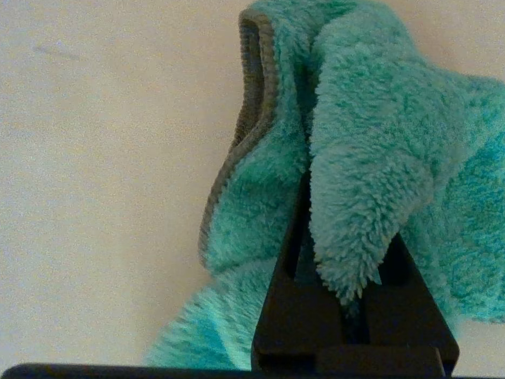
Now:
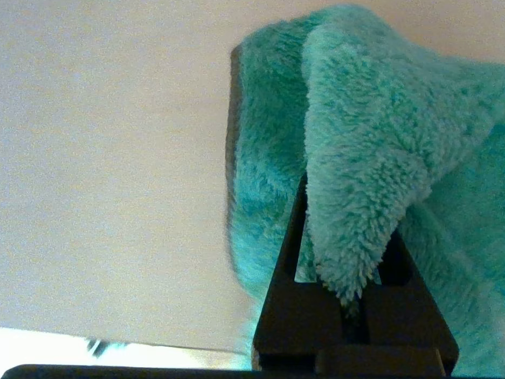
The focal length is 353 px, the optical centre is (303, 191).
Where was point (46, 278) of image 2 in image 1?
out of view
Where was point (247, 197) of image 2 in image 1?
moved
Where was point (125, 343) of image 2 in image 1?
out of view
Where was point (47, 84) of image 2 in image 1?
out of view
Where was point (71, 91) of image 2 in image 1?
out of view
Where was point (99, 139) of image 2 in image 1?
out of view
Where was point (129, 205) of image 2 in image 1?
out of view
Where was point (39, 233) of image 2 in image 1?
out of view
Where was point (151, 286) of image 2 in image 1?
out of view
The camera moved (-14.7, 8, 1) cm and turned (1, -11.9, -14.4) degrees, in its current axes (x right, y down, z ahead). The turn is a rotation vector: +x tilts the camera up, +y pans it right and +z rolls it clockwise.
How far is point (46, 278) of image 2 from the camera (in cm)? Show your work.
In image 1: out of view, so can't triangulate
Depth by eye ≈ 19.1 cm
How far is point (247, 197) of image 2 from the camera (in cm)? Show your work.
In image 1: it moved, so can't triangulate
Depth by eye ≈ 16.5 cm
